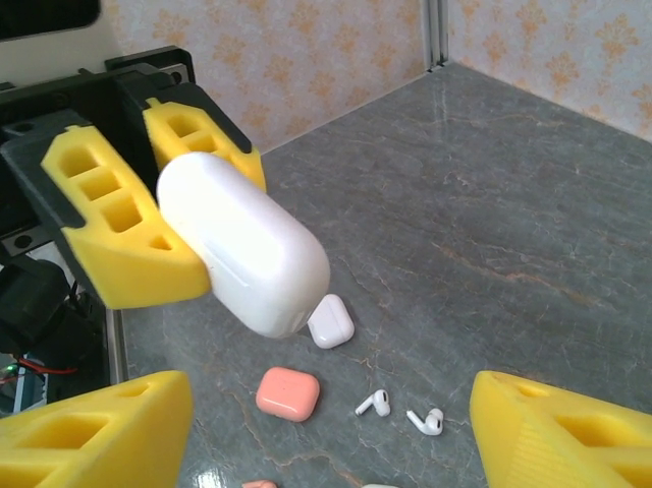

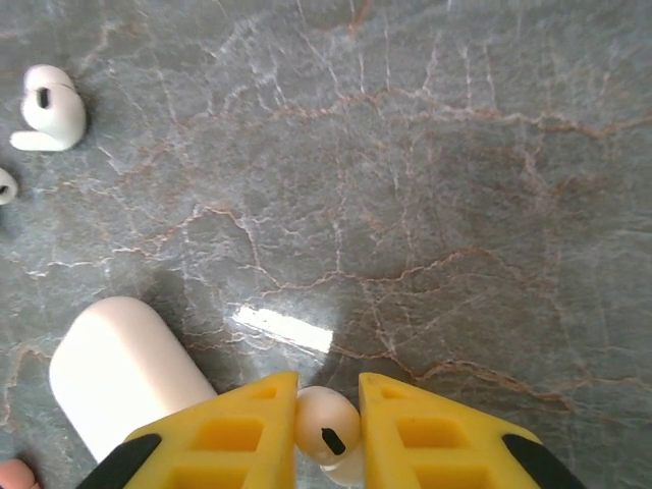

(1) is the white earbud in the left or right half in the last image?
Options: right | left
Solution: left
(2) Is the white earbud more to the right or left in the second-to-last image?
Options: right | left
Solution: right
